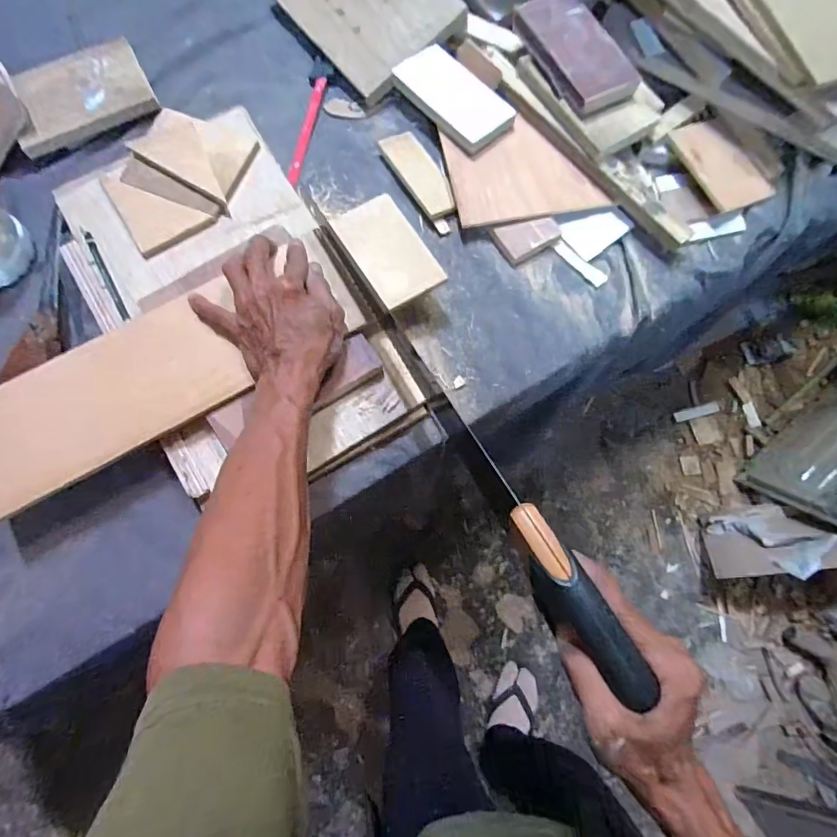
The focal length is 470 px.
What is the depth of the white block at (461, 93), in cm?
51.3
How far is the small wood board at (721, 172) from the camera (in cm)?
51.0
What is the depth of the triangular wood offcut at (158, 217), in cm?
48.6
